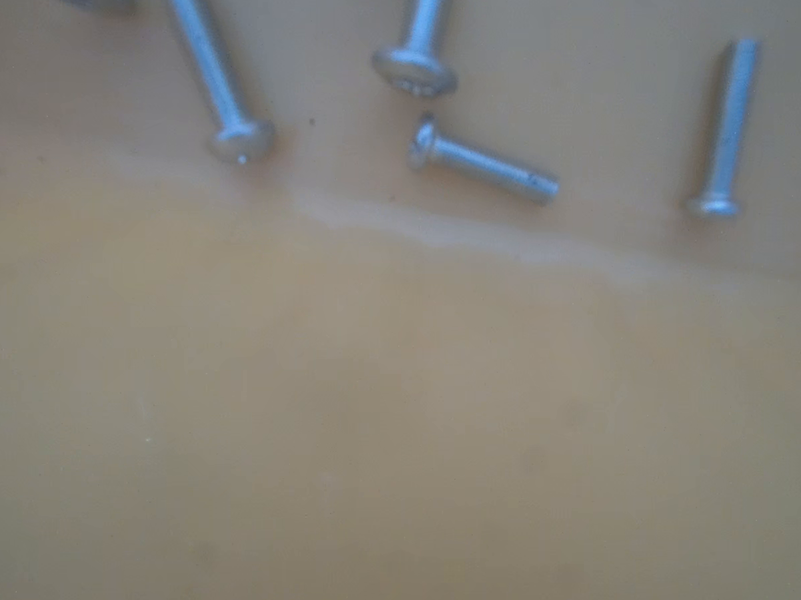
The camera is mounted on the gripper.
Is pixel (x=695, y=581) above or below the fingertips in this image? below
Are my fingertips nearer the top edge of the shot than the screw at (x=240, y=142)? no
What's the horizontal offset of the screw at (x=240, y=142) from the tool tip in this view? left 3.3 cm
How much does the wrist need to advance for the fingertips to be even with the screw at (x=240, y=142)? 0.9 cm
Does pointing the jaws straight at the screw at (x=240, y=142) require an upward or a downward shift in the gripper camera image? up
